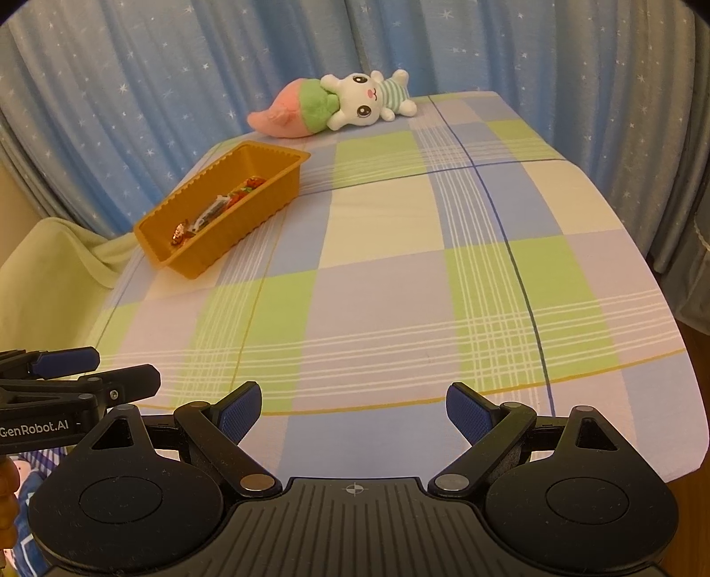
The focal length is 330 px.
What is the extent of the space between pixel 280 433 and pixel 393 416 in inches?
3.83

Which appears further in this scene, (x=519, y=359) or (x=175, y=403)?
(x=175, y=403)

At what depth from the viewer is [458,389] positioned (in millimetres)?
118

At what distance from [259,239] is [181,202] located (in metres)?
0.20

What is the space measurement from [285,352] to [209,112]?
868 mm

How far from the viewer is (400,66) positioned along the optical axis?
2.346ft

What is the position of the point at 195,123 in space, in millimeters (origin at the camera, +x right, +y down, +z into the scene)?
(-490, -568, 827)

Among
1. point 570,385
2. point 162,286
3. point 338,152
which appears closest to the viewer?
point 570,385

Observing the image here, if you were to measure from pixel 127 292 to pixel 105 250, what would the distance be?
0.90 metres

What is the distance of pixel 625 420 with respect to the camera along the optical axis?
0.618 ft

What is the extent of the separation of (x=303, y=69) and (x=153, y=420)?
1003 mm

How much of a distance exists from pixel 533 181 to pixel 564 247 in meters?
0.14

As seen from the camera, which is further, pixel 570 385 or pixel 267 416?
pixel 267 416

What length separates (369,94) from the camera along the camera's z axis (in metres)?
0.57

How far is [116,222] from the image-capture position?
1120 mm

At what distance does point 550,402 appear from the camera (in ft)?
0.73

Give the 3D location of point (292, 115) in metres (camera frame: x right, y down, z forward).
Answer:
(-0.125, -0.385, 0.579)

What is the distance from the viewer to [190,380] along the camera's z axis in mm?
325

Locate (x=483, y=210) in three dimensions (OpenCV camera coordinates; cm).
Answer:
(16.0, -12.0, 37.9)

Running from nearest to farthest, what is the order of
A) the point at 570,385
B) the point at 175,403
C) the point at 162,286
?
the point at 570,385 → the point at 175,403 → the point at 162,286

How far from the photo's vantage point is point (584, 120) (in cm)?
66.0

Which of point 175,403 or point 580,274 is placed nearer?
point 580,274

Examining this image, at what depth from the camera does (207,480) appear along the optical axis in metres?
0.06
